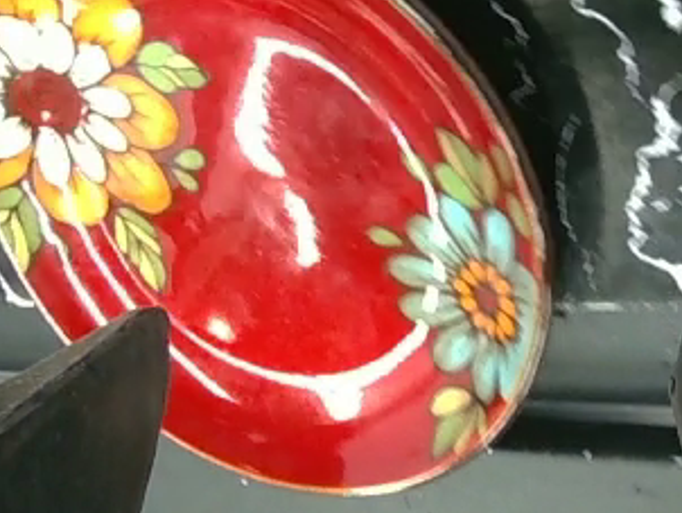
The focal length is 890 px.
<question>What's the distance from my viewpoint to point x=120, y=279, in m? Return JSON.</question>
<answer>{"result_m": 0.254}</answer>
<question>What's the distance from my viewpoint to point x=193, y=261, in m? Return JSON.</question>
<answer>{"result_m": 0.242}</answer>
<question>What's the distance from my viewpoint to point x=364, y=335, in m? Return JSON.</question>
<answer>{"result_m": 0.226}</answer>
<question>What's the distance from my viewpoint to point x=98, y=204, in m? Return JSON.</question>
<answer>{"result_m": 0.245}</answer>
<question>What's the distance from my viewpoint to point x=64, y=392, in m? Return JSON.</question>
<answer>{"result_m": 0.114}</answer>
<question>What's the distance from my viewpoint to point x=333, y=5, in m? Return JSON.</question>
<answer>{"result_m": 0.177}</answer>
